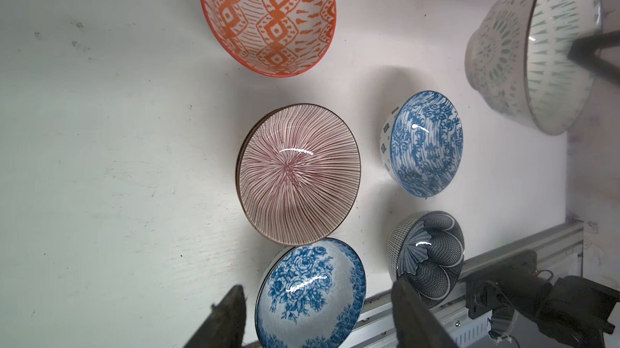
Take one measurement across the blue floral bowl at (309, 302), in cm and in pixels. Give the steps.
Actual size ≈ 10.7 cm
Opposite edges: (264, 278), (354, 324)
Apparent size = √((354 - 264)² + (324 - 278)²) = 101 px
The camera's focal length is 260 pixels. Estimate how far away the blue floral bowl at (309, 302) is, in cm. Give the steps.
Distance from the camera = focal length · actual size / apparent size = 260 · 10.7 / 101 = 27.5 cm
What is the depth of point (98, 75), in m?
0.217
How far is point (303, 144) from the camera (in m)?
0.267
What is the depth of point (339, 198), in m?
0.256
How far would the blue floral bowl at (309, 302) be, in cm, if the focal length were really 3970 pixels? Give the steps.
Distance from the camera = focal length · actual size / apparent size = 3970 · 10.7 / 101 = 420.6 cm
